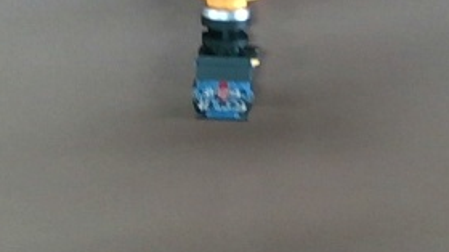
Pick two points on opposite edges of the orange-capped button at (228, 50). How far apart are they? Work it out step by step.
Real size ~ 3.7 cm
Edge pixels: (198, 50), (259, 51)
Apparent size = sqrt((259 - 198)**2 + (51 - 50)**2) = 61 px
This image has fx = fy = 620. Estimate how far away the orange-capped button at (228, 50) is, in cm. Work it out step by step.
Depth = focal length * real size / apparent size = 620 * 3.7 / 61 = 37.6 cm
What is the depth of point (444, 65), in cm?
39.9
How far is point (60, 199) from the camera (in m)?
0.421
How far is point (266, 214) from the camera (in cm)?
42.4
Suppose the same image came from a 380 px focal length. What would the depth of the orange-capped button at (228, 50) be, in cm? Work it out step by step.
Depth = focal length * real size / apparent size = 380 * 3.7 / 61 = 23.0 cm
